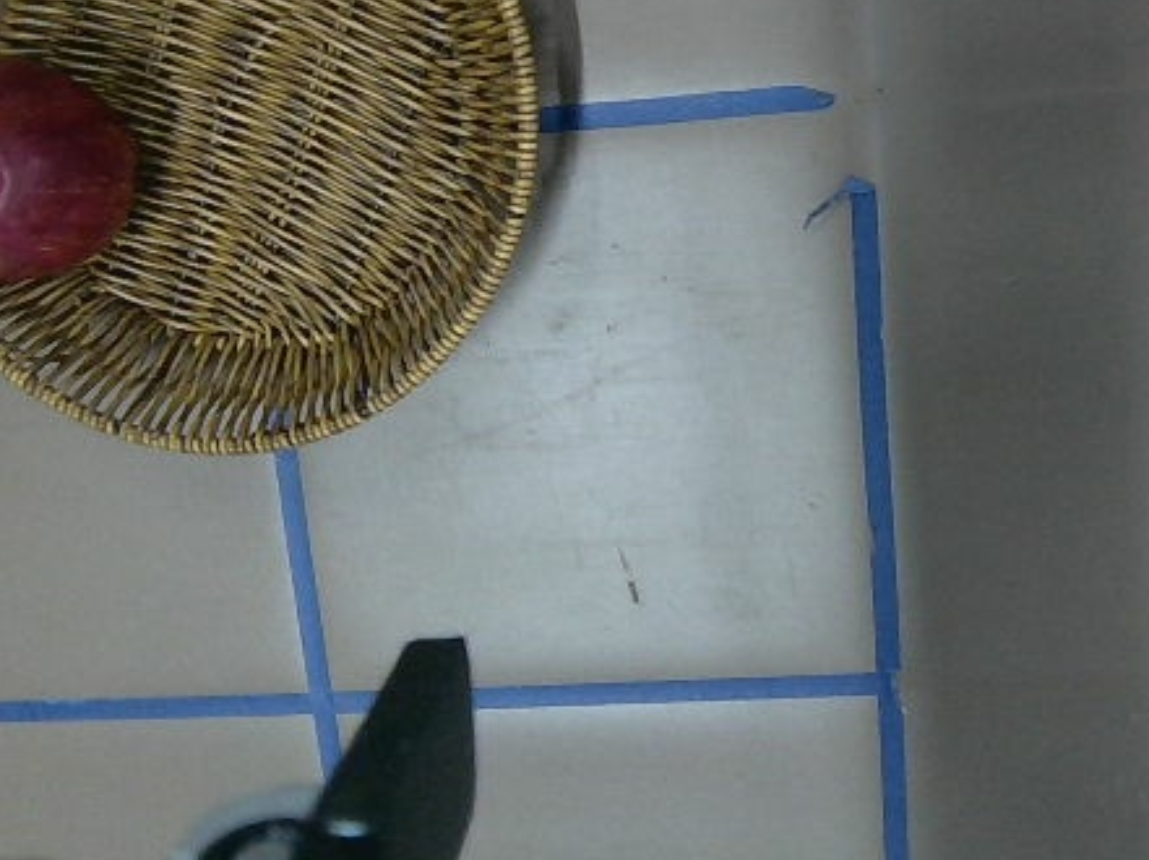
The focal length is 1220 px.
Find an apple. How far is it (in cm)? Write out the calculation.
Pixel: (6, 165)
Endpoints: (5, 58), (5, 280)
Span in pixels = 280 - 58 = 222 px
Actual span ≈ 7.4 cm
Depth = focal length * actual span / span in pixels = 1220 * 7.4 / 222 = 40.7 cm
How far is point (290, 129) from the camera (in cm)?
45.3
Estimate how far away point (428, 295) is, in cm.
44.9
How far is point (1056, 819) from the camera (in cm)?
49.6
